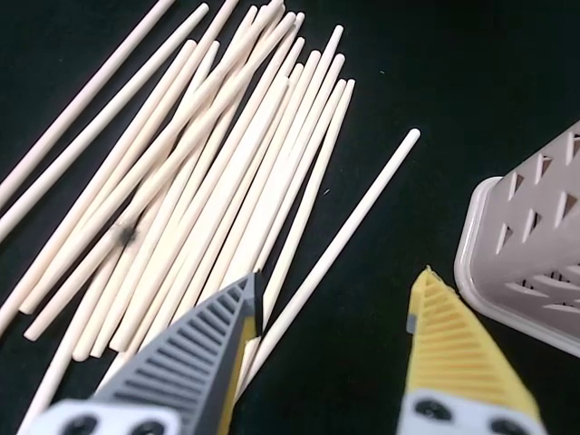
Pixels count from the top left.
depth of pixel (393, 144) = 21 centimeters
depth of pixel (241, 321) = 11 centimeters
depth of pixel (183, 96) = 20 centimeters
